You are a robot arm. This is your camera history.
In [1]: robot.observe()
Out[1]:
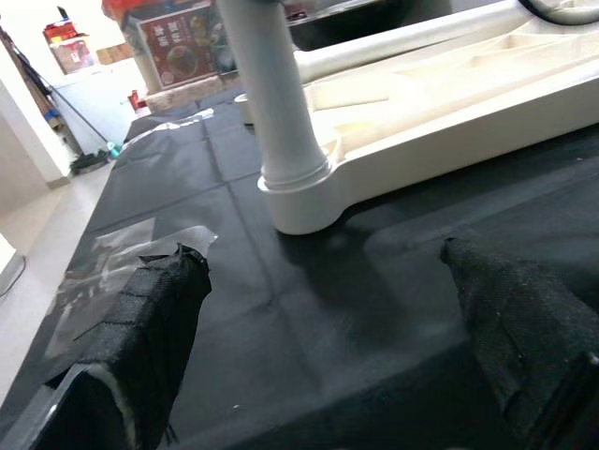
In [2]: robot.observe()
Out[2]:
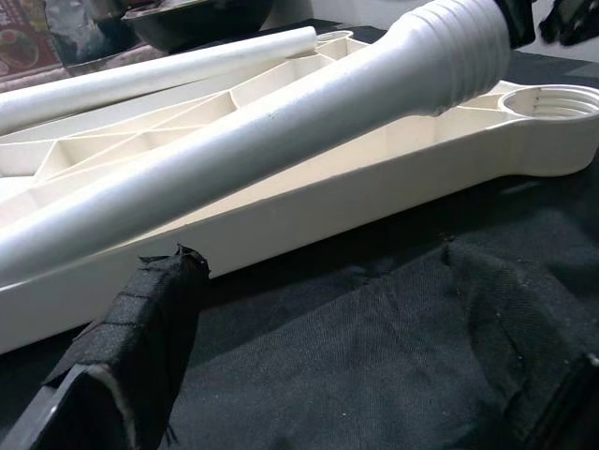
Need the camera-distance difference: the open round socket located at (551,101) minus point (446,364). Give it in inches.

~3.3in

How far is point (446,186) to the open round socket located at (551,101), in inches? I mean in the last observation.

~3.3in

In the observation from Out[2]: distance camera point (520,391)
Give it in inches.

~2.8in

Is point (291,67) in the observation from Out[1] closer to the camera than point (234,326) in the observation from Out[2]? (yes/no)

No

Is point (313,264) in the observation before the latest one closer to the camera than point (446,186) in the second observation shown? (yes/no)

No

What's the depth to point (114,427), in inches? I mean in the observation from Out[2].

~2.5in

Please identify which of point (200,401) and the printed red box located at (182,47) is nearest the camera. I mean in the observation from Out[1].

Point (200,401)

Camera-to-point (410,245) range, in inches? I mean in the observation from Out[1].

~9.3in

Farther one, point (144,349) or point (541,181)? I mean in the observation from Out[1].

Point (541,181)

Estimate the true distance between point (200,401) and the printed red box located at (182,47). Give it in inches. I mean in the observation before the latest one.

~48.8in

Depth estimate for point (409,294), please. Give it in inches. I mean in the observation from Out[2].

~6.4in

